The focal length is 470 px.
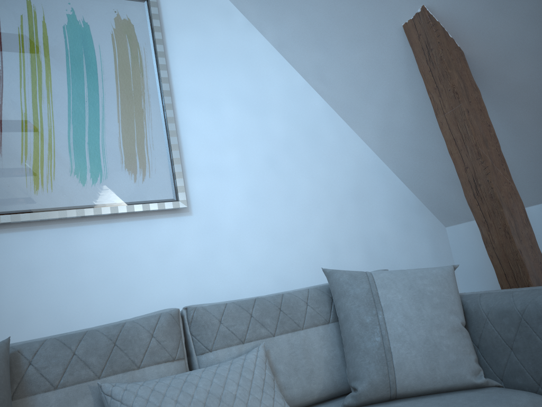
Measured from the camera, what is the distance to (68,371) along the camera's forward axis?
4.47 feet

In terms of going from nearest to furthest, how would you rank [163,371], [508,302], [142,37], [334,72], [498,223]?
1. [163,371]
2. [508,302]
3. [498,223]
4. [142,37]
5. [334,72]

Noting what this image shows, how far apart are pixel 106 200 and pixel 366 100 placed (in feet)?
5.00

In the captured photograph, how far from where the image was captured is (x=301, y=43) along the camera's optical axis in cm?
267

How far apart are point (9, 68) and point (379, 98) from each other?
1.85m

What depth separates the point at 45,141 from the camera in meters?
2.08

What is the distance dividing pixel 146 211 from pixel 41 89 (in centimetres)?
72

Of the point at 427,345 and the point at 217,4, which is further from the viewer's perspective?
the point at 217,4

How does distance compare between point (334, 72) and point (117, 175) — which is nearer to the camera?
point (117, 175)

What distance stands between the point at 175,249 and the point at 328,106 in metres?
1.31

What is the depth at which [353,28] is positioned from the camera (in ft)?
7.85

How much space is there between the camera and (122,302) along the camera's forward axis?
2.10 meters

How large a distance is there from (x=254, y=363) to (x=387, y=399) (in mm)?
453

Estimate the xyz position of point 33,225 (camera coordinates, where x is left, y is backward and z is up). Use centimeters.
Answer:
(102, -201, -9)

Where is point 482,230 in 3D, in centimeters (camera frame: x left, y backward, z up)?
(-95, -211, -12)

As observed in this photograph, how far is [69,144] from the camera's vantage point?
213cm

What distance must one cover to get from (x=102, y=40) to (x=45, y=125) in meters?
0.53

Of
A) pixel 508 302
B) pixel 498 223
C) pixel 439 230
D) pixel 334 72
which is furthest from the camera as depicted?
pixel 439 230

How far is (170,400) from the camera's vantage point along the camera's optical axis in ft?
4.23

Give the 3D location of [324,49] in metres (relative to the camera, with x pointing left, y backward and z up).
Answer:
(-0.30, -2.60, 0.85)

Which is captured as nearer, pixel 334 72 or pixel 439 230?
pixel 334 72

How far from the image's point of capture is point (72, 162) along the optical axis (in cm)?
211

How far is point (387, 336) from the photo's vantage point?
158 cm
